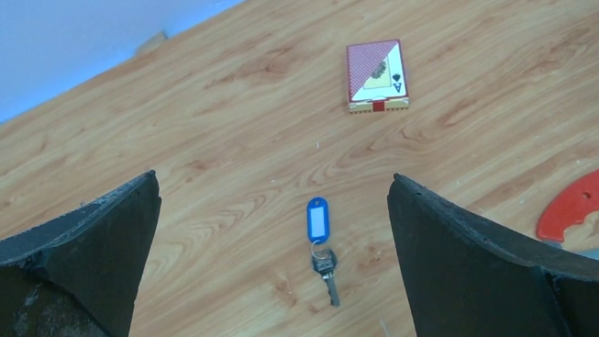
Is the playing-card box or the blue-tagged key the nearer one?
blue-tagged key
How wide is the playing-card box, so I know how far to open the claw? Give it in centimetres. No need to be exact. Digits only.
6
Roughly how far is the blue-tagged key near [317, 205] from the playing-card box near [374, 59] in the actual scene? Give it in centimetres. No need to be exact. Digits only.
19
